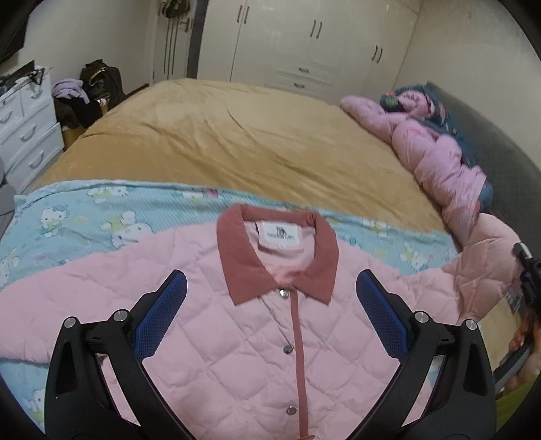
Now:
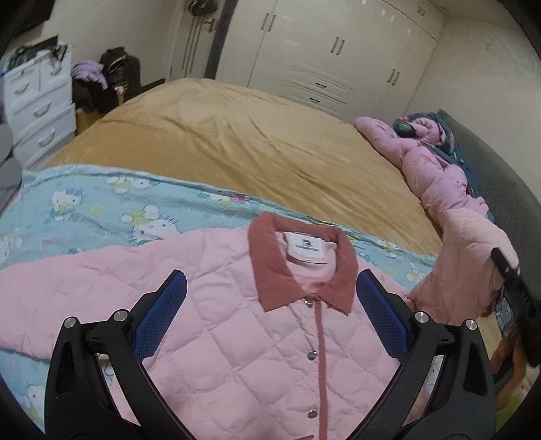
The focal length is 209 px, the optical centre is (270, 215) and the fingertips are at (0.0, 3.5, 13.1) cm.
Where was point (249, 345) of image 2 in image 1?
[220, 340]
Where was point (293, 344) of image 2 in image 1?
[266, 337]
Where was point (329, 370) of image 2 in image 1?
[308, 364]
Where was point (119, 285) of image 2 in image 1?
[98, 289]
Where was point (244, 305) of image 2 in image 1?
[215, 299]
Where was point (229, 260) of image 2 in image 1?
[197, 256]
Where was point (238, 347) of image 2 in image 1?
[209, 342]
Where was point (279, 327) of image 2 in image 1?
[250, 320]
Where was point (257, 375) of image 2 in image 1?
[230, 370]
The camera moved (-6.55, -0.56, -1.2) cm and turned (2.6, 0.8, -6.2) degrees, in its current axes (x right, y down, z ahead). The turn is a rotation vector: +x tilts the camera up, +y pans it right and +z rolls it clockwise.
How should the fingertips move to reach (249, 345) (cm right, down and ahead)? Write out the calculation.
Match in image 1: (220, 340)
Lens distortion: too large to triangulate
Estimated depth: about 25.8 cm
Right of the camera: about -3.0 cm
Down from the camera: about 18.6 cm
Offset = (right, down, depth) - fingertips = (-3.0, 18.6, 25.8) - (0.0, 3.5, 13.1) = (-3.0, 15.1, 12.7) cm
Between the fingers? no
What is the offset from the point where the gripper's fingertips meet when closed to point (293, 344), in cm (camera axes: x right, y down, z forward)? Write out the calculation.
Match in image 1: (266, 337)
Lens distortion: too large to triangulate
Estimated depth: about 27.8 cm
Right of the camera: about 3.7 cm
Down from the camera: about 19.8 cm
Offset = (right, down, depth) - fingertips = (3.7, 19.8, 27.8) - (0.0, 3.5, 13.1) = (3.7, 16.3, 14.7) cm
Between the fingers? no
